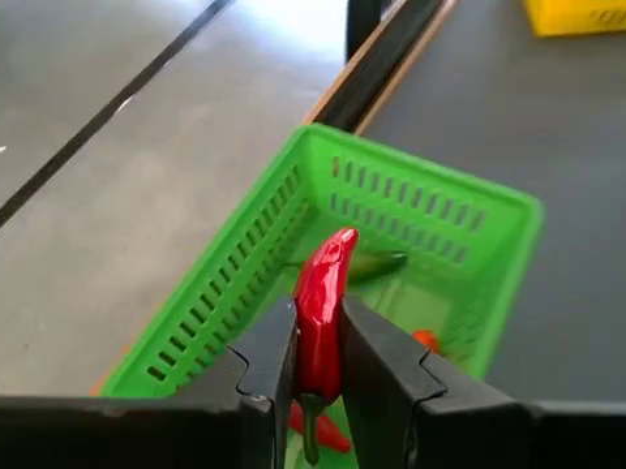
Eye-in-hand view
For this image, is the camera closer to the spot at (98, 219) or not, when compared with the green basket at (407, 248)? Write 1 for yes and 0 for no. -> 0
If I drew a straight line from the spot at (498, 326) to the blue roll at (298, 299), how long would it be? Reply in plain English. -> I can't spot any blue roll.
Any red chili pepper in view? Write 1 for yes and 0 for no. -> 1
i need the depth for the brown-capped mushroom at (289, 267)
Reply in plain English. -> The camera can't see the brown-capped mushroom from here.
